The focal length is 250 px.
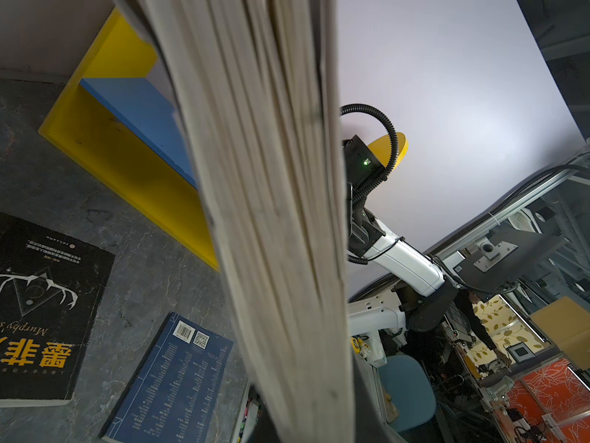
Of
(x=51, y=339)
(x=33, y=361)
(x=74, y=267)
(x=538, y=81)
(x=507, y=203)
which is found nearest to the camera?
(x=33, y=361)

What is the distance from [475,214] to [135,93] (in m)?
0.962

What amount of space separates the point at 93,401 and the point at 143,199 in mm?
367

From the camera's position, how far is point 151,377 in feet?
1.291

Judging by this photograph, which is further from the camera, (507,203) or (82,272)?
(507,203)

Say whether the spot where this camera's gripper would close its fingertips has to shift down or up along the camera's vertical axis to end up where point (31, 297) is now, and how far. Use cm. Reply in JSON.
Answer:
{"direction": "down", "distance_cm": 4.1}

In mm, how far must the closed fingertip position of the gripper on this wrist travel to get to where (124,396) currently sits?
403

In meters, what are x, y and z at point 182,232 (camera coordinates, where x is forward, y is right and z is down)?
(0.615, -0.266, 0.024)

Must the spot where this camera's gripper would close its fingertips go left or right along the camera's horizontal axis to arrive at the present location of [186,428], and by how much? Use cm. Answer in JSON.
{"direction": "left", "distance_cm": 16.5}

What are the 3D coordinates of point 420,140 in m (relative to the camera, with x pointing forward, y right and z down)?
(0.696, 0.369, -0.220)

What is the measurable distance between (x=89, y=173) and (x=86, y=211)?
93 millimetres

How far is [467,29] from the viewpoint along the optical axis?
1.927 ft

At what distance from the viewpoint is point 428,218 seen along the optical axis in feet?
2.536

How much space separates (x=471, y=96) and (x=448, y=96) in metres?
0.061

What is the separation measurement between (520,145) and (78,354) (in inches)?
41.24

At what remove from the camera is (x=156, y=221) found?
0.581 m

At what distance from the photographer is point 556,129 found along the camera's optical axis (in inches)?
25.06

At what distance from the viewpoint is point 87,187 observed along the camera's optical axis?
510 millimetres

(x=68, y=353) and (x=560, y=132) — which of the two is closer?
(x=68, y=353)

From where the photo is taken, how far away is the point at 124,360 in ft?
1.282

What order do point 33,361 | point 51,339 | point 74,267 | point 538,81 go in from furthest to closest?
point 538,81, point 74,267, point 51,339, point 33,361

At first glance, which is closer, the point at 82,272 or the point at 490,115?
the point at 82,272

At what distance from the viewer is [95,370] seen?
1.184 feet

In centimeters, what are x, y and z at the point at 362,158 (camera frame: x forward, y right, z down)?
(33.8, 9.5, -8.2)

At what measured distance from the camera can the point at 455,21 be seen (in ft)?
1.918

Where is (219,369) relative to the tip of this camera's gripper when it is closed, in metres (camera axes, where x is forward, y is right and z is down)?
(0.377, -0.143, 0.204)

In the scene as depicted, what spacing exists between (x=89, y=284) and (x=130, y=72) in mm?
423
